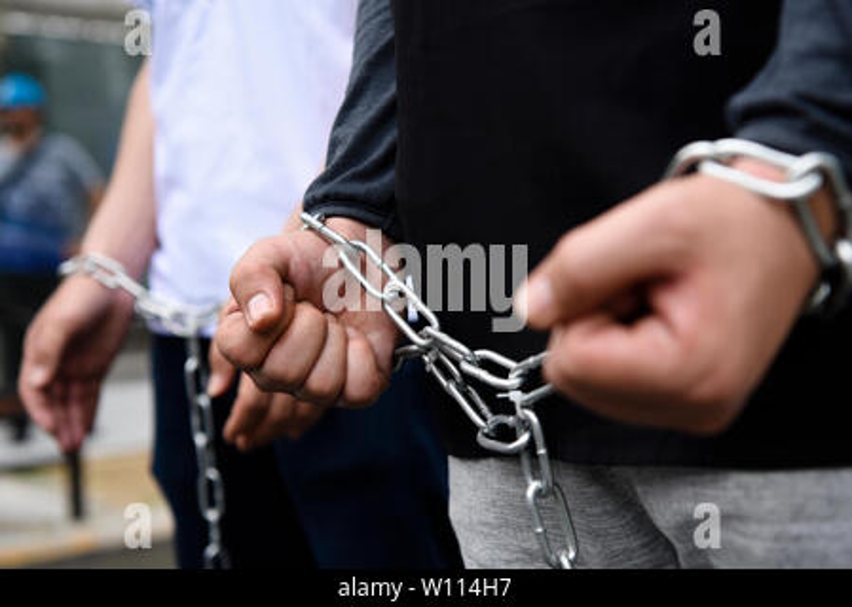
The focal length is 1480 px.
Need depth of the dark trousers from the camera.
1.35 meters

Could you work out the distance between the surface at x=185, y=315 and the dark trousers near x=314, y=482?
0.19 meters

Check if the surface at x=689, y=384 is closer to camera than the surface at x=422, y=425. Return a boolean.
true

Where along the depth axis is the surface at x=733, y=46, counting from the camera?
0.88 meters

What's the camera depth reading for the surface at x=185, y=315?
1.35 meters

